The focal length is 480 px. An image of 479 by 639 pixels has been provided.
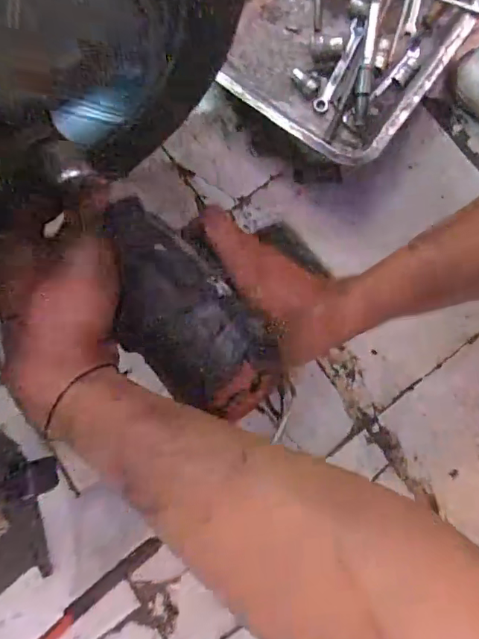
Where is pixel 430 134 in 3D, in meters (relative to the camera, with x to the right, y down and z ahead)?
(0.238, -0.233, 0.530)

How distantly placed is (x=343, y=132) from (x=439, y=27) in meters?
0.197

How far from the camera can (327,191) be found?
0.555 metres

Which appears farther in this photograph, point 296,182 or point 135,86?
point 296,182

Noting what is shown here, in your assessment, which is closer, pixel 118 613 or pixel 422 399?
pixel 422 399

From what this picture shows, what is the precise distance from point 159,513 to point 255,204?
414 mm

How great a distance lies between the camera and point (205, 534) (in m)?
0.231

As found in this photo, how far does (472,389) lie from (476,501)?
11.6 centimetres

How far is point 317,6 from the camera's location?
54.3 cm

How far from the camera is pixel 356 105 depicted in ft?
1.776

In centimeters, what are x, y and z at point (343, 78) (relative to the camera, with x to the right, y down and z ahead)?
(13.2, -30.9, 54.4)

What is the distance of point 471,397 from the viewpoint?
0.539 m

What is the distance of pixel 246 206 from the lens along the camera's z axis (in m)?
0.584

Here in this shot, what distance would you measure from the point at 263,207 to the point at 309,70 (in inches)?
7.40

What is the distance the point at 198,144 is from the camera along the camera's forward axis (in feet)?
1.949

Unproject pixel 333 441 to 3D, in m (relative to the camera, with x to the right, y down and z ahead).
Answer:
(0.113, 0.129, 0.568)

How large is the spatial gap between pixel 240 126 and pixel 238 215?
0.119 metres

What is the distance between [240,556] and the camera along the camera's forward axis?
225 millimetres

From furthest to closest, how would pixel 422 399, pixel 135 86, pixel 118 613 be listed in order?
pixel 118 613, pixel 422 399, pixel 135 86

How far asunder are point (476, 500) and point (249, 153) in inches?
18.89

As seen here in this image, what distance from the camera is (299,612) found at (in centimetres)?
21.3

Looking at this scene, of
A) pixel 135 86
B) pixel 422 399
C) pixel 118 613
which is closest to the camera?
pixel 135 86
